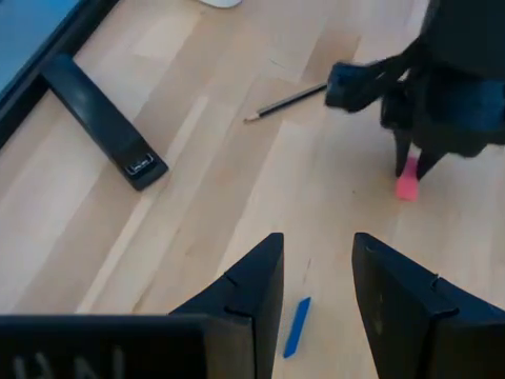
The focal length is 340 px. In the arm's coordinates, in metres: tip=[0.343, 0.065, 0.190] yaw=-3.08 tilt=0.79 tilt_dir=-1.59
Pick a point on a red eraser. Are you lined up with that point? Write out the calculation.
Red eraser: at (407, 182)
Where the gripper would land if lowered straight down: (281, 314)
Offset right in the picture: about 0.125 m
Offset up in the picture: about 0.126 m
Picture right, in the arm's axes = (cos(yaw), sin(yaw)) = (cos(-3.08), sin(-3.08)) = (-0.998, -0.062)
Picture up, in the arm's axes = (-sin(yaw), cos(yaw)) = (0.062, -0.998)
Move = offset right * picture right + offset up * picture up = 0.125 * (-0.998, -0.062) + 0.126 * (0.062, -0.998) = (-0.117, -0.133) m
Target = tip + move = (0.343, 0.065) + (-0.117, -0.133) = (0.226, -0.068) m
Length of the move = sqrt((-0.117)^2 + (-0.133)^2) = 0.177 m
Lined up (within 0.02 m)? 0.177 >= 0.02, so no
